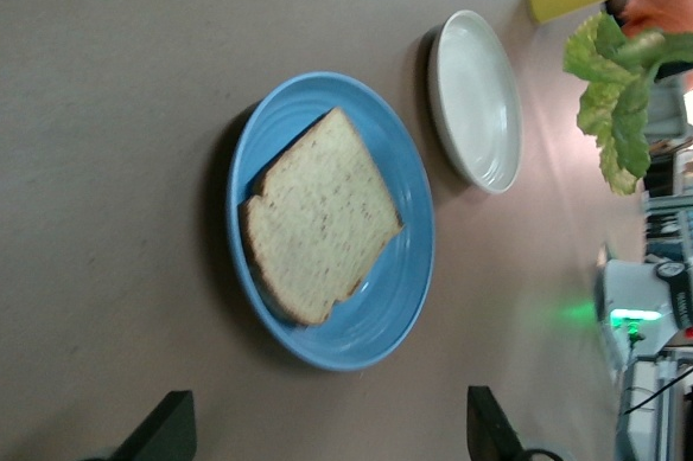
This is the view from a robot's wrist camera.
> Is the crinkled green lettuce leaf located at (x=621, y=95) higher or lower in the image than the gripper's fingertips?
Higher
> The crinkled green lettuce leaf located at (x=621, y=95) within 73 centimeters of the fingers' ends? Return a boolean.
True
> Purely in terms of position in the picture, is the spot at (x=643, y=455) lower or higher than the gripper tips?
Lower
